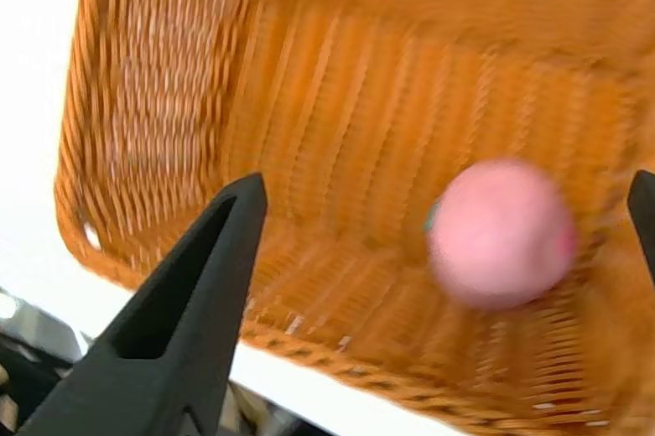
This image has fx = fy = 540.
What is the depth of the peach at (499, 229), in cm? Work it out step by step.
Actual size ≈ 6.9 cm
Edges: (488, 161), (512, 307)
Size in the image = √((512 − 488)² + (307 − 161)²) = 148 px
Distance from the camera = focal length × actual size ÷ size in the image = 540 × 6.9 ÷ 148 = 25.2 cm
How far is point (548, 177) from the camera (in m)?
0.290
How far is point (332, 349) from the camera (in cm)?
23.4
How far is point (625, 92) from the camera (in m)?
0.277
